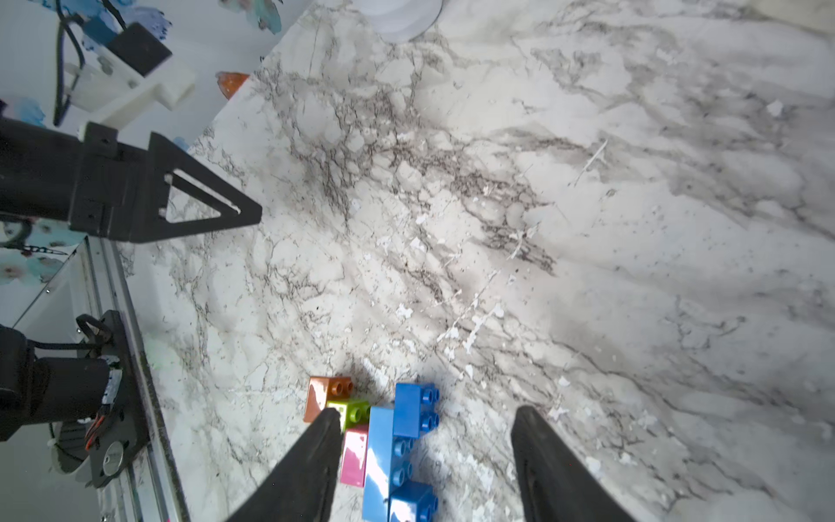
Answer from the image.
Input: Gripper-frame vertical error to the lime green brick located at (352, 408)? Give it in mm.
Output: 106mm down.
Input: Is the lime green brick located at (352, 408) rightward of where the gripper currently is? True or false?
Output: False.
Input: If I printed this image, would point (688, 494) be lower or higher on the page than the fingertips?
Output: Lower.
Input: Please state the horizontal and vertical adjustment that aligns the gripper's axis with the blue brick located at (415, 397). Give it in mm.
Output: 4mm left, then 81mm down.
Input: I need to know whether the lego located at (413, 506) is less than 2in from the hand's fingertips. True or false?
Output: False.
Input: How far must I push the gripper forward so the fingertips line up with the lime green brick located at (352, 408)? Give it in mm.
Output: 89mm.
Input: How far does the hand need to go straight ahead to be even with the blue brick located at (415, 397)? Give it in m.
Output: 0.078m.
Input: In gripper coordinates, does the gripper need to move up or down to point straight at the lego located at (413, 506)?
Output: Down.
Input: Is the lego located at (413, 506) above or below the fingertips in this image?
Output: Below.
